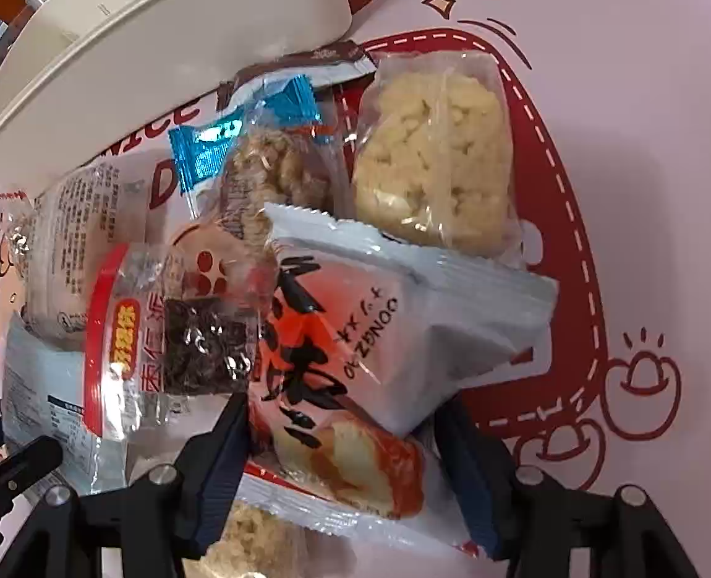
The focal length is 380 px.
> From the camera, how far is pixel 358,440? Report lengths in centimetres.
8.5 cm
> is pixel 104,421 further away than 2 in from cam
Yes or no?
Yes
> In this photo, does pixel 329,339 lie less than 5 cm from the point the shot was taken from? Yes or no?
No
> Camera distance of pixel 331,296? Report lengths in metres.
0.096 m
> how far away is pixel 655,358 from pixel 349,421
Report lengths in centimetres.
13.0 cm
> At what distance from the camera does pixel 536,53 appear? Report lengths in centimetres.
16.0 cm
